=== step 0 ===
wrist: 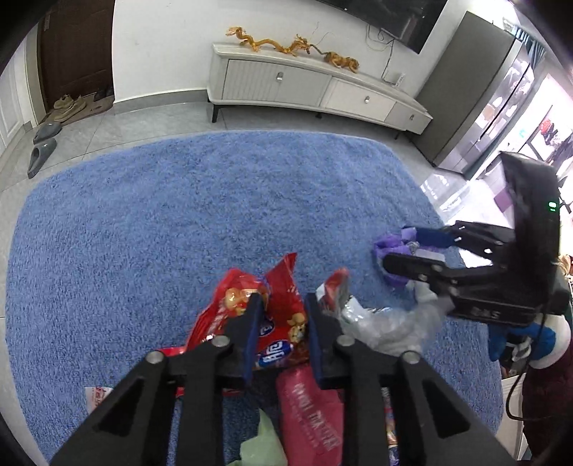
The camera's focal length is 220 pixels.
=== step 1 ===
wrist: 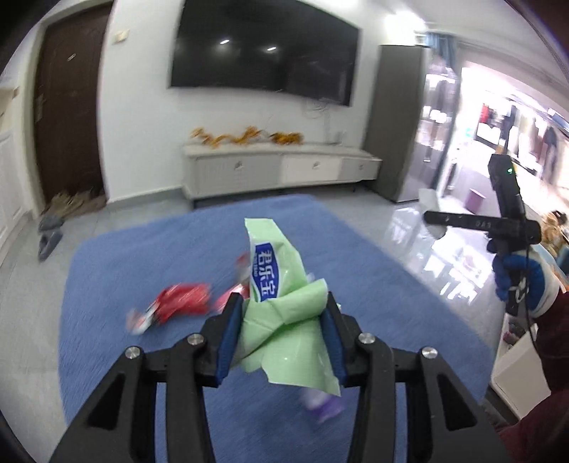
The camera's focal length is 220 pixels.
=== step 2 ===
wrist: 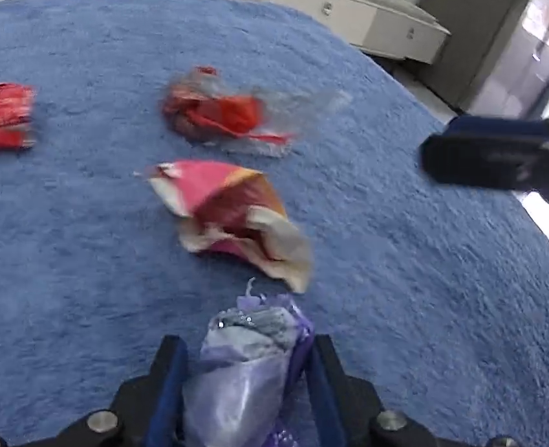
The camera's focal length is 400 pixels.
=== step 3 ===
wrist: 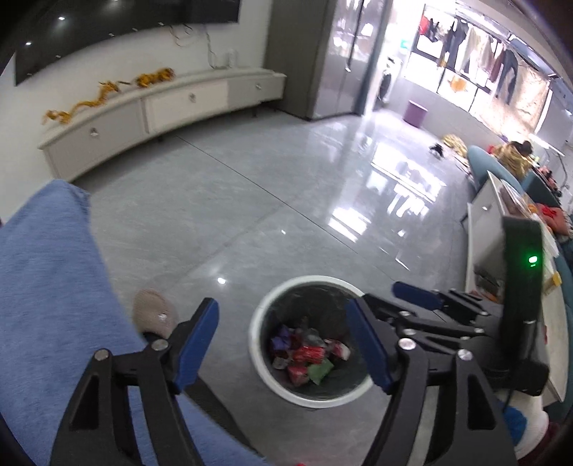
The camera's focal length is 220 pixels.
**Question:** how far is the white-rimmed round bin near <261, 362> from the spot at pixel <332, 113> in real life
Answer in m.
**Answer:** 2.11 m

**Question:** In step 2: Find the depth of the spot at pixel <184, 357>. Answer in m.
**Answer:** 0.11 m

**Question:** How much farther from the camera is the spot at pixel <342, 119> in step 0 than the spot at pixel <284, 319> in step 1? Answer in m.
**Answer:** 1.34 m

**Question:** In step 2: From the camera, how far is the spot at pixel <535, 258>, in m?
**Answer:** 0.26 m

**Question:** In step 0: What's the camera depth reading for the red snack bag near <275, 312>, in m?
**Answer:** 0.11 m

